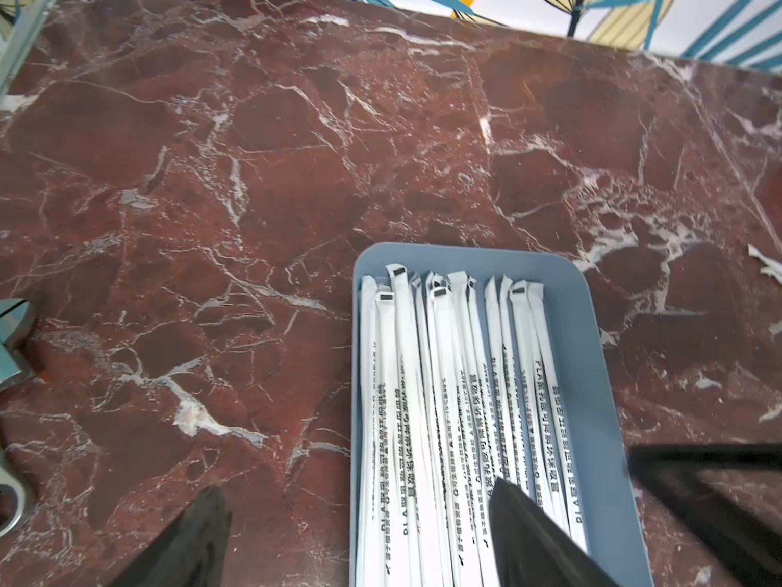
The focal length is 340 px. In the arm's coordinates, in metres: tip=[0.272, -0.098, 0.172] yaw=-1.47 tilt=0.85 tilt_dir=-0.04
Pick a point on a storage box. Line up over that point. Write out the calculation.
Storage box: at (586, 382)
Going straight down, the gripper lands at: (324, 466)
Error right in the picture ≈ 0.193 m
Error up in the picture ≈ 0.053 m
Picture right, in the arm's axes = (cos(yaw), sin(yaw)) = (cos(-1.47), sin(-1.47)) = (0.101, -0.995)
Picture up, in the arm's axes = (-sin(yaw), cos(yaw)) = (0.995, 0.101)
Move = error right × picture right + error up × picture up = 0.193 × (0.101, -0.995) + 0.053 × (0.995, 0.101) = (0.072, -0.187) m
Target = tip + move = (0.272, -0.098) + (0.072, -0.187) = (0.344, -0.285) m
Distance to move = √(0.072² + (-0.187)²) = 0.200 m
Lined up already (within 0.02 m)? 0.200 ≥ 0.02, so no
